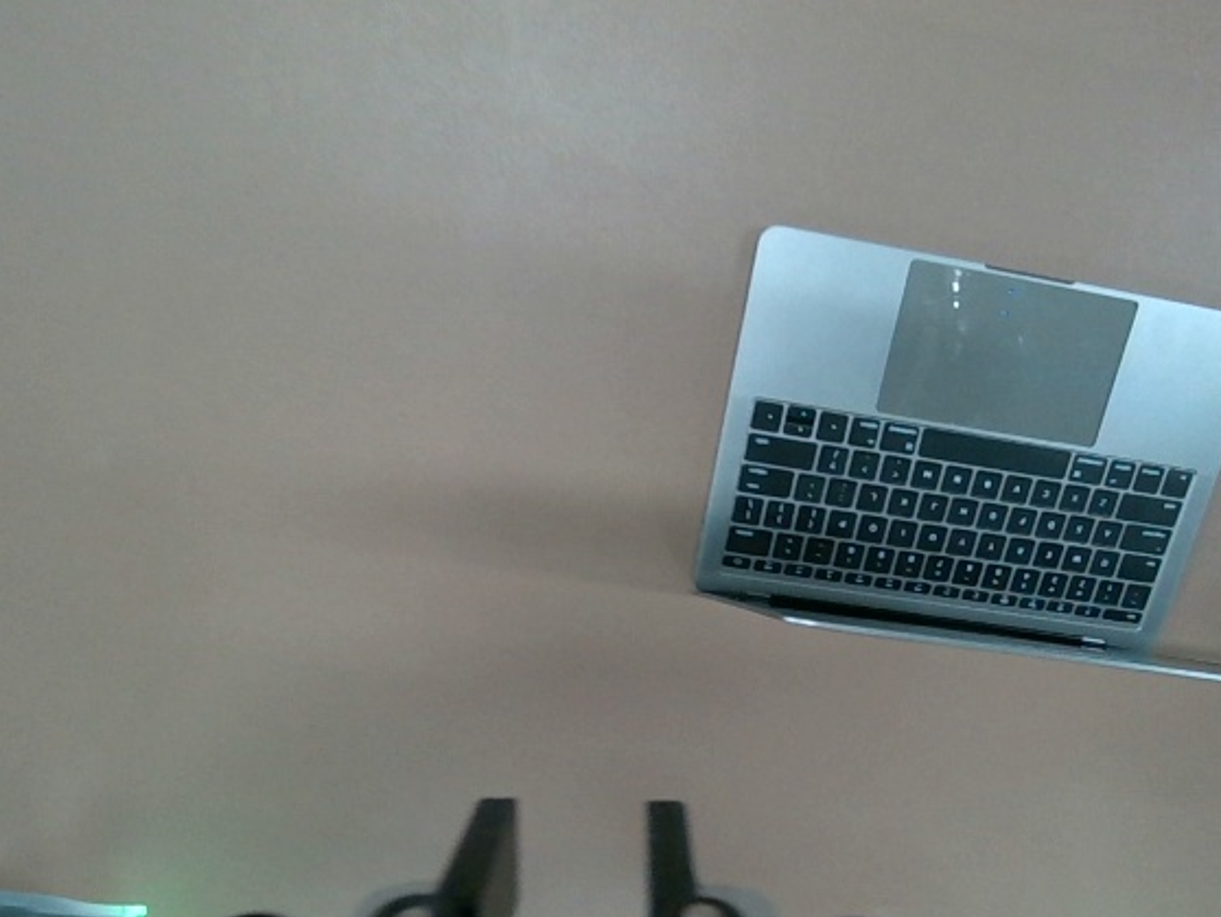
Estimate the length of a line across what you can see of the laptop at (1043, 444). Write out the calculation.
Real size ≈ 21.9 cm
Edges: (1006, 648), (1074, 282)
Size in pixels = √((1074 − 1006)² + (648 − 282)²) = 372 px
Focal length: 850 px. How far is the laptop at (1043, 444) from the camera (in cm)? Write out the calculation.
Depth = focal length × real size / size in pixels = 850 × 21.9 / 372 = 50.0 cm
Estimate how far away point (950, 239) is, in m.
0.460
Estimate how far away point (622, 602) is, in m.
0.508
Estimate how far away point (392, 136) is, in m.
0.427
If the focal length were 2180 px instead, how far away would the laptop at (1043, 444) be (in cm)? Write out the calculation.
Depth = focal length × real size / size in pixels = 2180 × 21.9 / 372 = 128.3 cm
